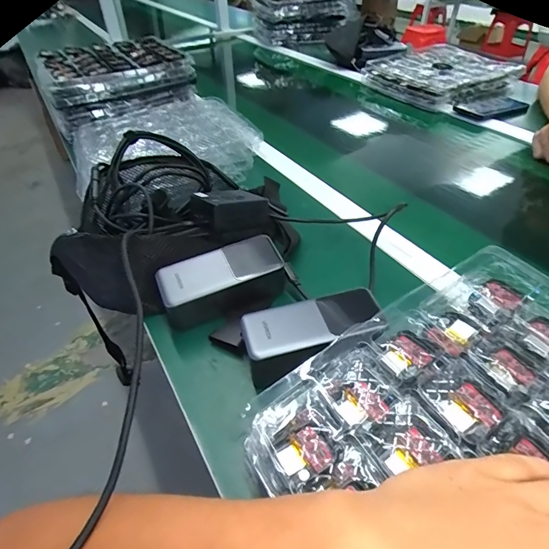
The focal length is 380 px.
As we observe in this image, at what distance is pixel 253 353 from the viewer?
32.7cm

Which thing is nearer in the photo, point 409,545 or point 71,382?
point 409,545

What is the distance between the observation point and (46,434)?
1.06 meters

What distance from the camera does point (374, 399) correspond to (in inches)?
10.80

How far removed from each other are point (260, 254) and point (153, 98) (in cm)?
58.8

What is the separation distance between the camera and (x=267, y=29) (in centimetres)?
132.5

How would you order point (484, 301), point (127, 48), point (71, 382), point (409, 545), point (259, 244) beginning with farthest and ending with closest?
1. point (71, 382)
2. point (127, 48)
3. point (259, 244)
4. point (484, 301)
5. point (409, 545)

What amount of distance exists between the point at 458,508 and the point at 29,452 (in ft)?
4.03

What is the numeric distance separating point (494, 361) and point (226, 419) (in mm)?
225

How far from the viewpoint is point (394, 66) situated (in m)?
0.96

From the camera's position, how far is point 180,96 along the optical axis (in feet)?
2.76

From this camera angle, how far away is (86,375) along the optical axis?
117.6 cm

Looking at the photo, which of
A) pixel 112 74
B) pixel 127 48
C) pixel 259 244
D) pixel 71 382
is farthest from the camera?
pixel 71 382

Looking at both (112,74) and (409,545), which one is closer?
(409,545)

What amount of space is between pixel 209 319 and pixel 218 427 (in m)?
0.12

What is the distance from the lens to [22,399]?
1.11 meters

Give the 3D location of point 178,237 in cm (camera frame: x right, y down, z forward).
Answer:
(-11.4, -4.4, 44.8)

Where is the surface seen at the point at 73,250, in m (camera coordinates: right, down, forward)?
(-0.233, -0.028, 0.436)

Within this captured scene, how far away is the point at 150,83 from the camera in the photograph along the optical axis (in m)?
0.79

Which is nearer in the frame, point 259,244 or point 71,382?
point 259,244

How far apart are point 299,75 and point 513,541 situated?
4.987 ft

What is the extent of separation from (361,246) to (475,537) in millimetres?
357

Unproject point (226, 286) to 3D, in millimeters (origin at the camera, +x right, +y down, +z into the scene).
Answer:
(-49, 13, 390)
